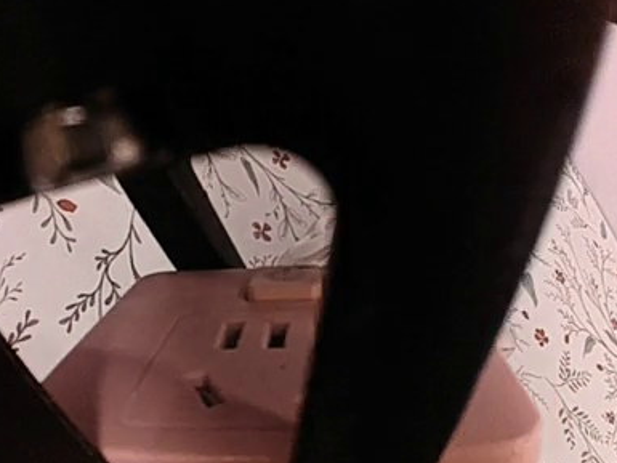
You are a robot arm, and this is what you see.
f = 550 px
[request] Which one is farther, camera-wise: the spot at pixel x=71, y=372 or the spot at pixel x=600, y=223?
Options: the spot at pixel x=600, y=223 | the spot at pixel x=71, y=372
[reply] the spot at pixel x=600, y=223
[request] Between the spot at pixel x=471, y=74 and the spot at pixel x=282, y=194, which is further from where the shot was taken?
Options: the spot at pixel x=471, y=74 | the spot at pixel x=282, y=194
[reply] the spot at pixel x=282, y=194
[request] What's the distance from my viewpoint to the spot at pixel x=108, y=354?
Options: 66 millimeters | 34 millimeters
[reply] 66 millimeters
